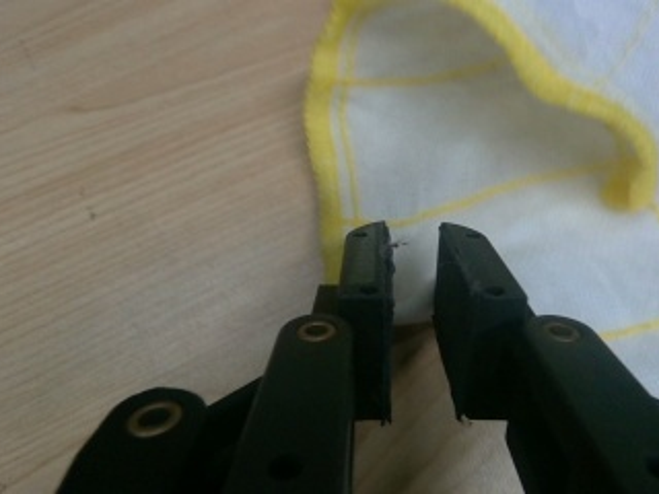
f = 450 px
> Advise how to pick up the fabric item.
Pinch an edge and lift gently.
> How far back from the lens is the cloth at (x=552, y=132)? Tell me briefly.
127mm, roughly.
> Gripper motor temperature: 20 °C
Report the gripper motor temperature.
The gripper motor temperature is 20 °C.
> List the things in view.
A cloth with yellow edging lies on a light wooden surface, with a black two-fingered gripper in front.
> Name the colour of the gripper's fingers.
Black
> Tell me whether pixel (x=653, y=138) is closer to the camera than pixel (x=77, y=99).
Yep
